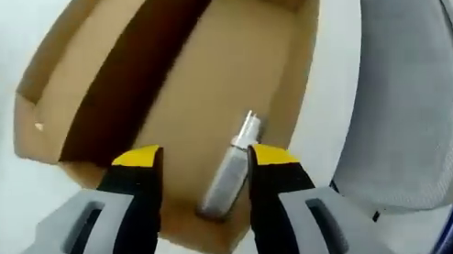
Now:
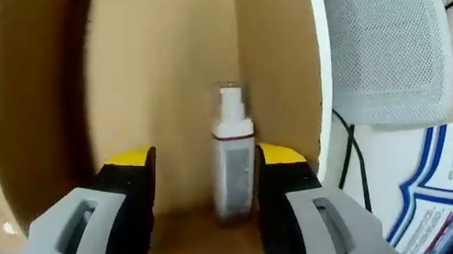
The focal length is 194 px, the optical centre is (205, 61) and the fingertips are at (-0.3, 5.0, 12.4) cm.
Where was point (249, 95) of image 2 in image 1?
[265, 126]
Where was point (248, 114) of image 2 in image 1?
[259, 138]
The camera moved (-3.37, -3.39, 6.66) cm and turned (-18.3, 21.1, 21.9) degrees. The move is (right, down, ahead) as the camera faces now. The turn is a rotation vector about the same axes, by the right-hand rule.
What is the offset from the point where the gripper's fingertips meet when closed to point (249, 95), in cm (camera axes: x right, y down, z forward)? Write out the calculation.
In image 1: (265, 126)
Lens distortion: too large to triangulate
Depth by eye: about 14.1 cm
Right of the camera: about 3.3 cm
Down from the camera: about 2.6 cm
From the fingertips = (right, down, depth) - fingertips = (3.3, 2.6, 14.1) - (-0.3, 5.0, 12.4) = (3.6, -2.4, 1.7) cm
Between the fingers? no
